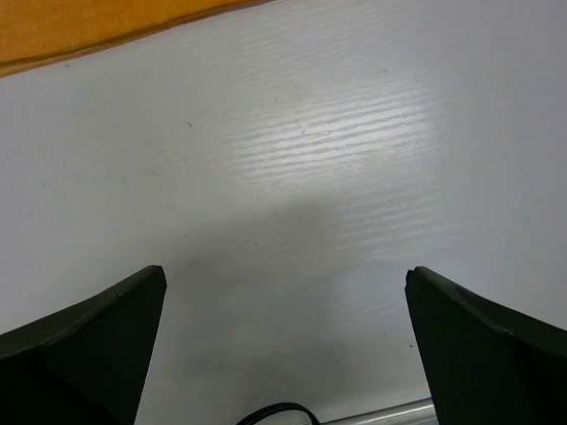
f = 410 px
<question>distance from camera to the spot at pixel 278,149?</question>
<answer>~229 millimeters.</answer>
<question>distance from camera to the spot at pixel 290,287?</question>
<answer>~233 millimeters.</answer>
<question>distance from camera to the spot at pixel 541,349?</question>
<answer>~71 millimeters.</answer>
